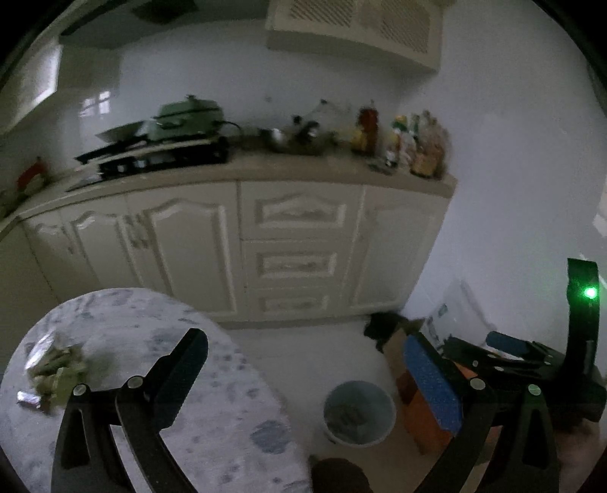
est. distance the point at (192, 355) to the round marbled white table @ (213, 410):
18.1 cm
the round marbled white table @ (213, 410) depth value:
21.6 cm
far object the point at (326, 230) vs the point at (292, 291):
the point at (292, 291)
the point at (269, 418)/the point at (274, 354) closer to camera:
the point at (269, 418)
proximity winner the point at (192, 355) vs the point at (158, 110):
the point at (192, 355)
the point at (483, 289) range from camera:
70.1 cm
